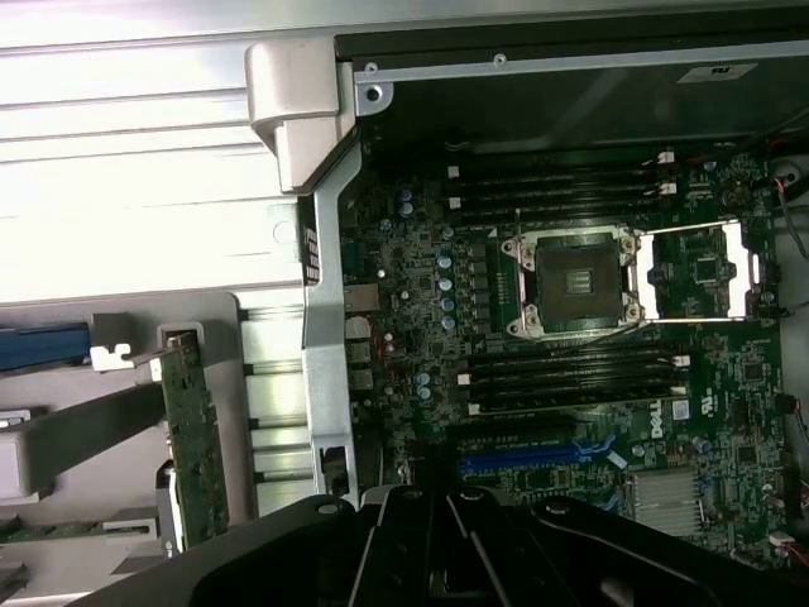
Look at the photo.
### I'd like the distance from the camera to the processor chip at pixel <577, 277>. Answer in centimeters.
34.1 cm

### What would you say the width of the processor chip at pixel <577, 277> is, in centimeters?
5.8 cm

